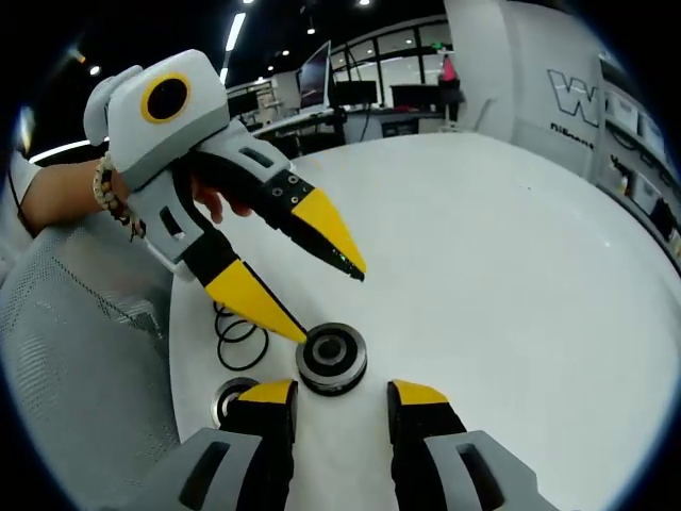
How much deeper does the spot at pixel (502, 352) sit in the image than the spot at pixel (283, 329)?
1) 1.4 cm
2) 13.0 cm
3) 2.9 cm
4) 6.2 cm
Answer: 3
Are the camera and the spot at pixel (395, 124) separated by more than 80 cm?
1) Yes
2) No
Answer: 1
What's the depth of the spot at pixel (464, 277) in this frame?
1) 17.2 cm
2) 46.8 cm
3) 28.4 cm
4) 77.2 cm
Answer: 1
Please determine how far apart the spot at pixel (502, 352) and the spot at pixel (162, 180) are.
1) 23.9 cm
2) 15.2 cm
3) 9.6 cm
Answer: 1
